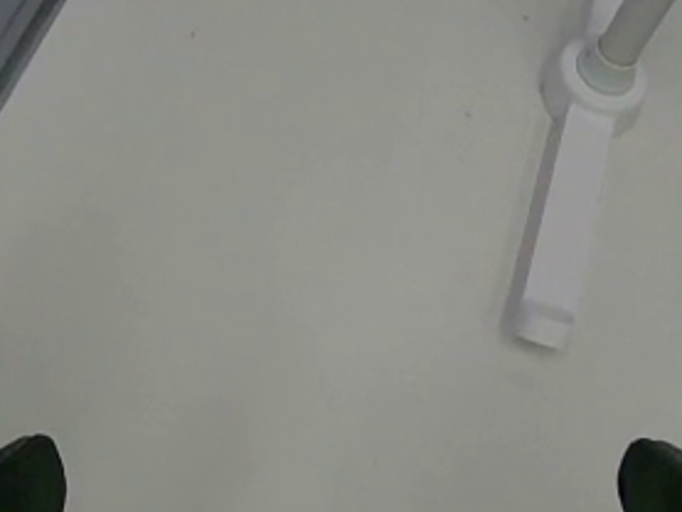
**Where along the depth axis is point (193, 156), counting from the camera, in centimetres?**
Somewhere near 54.2 cm.

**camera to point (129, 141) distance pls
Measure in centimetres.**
Somewhere near 54.2 cm.

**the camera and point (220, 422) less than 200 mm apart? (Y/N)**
N.

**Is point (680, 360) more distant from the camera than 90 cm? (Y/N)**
N.

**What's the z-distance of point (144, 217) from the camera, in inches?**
I'd say 20.4 in.

